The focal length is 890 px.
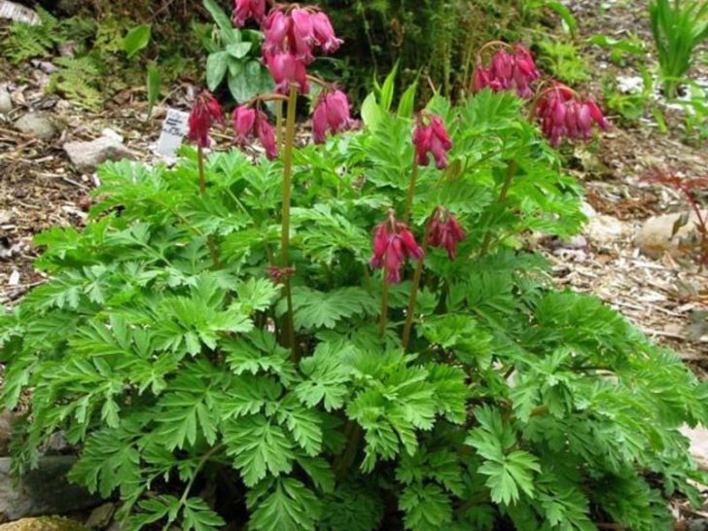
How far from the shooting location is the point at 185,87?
5543mm

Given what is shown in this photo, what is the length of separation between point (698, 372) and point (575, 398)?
1.79 metres

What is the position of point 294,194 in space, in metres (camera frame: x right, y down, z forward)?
(-0.18, -0.21, 2.65)

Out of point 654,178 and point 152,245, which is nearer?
point 152,245

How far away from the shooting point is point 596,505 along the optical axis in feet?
9.18

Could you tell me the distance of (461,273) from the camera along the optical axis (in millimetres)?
2486

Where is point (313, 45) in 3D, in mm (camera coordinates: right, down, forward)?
(-92, -504, 2041)

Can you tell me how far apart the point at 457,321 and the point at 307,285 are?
485mm

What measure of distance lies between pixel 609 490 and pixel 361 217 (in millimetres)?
1035

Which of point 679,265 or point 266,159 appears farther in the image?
point 679,265

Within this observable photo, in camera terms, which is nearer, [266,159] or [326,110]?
[326,110]

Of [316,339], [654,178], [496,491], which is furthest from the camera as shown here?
[654,178]

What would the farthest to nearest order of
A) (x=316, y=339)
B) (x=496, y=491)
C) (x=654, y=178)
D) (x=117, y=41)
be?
1. (x=117, y=41)
2. (x=654, y=178)
3. (x=316, y=339)
4. (x=496, y=491)

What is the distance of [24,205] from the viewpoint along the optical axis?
4227 millimetres

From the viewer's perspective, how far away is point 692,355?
12.5 ft

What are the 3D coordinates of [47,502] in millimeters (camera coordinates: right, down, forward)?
(-902, 696, 2623)

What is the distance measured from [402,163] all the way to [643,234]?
2.73m

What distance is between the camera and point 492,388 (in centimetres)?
232

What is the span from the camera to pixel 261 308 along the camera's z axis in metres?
2.14

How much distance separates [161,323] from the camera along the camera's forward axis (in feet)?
6.99

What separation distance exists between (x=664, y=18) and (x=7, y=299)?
16.6 ft

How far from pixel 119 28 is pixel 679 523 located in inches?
169

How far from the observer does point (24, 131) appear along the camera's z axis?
4.75 metres
